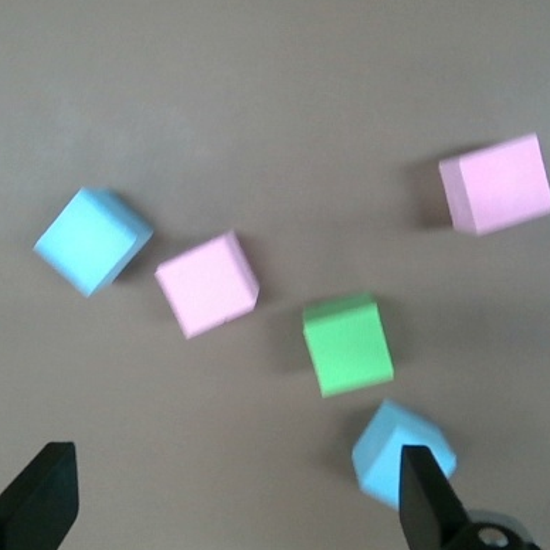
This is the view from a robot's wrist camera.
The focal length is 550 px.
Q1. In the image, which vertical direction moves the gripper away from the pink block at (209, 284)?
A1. down

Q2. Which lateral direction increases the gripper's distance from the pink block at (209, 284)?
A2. right

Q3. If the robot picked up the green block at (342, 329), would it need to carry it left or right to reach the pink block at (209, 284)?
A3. left

